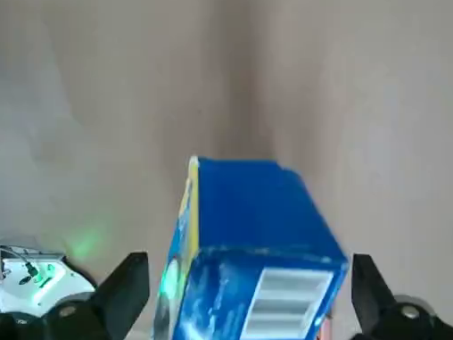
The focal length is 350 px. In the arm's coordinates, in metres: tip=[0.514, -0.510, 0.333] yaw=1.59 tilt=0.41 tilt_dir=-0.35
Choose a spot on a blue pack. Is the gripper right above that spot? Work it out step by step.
Blue pack: pixel (254, 273)
Going straight down, the gripper lands at: (252, 259)
Gap right in the picture ≈ 0.002 m
Gap up in the picture ≈ -0.001 m
Picture right, in the arm's axes = (cos(yaw), sin(yaw)) = (cos(1.59), sin(1.59)) = (-0.019, 1.000)
Picture up, in the arm's axes = (-sin(yaw), cos(yaw)) = (-1.000, -0.019)
Move = gap right × picture right + gap up × picture up = 0.002 × (-0.019, 1.000) + (-0.001) × (-1.000, -0.019) = (0.001, 0.002) m
Target = tip + move = (0.514, -0.510) + (0.001, 0.002) = (0.515, -0.508) m
Distance to move = √(0.001² + 0.002²) = 0.002 m
Lined up (within 0.02 m)? 0.002 < 0.02, so yes
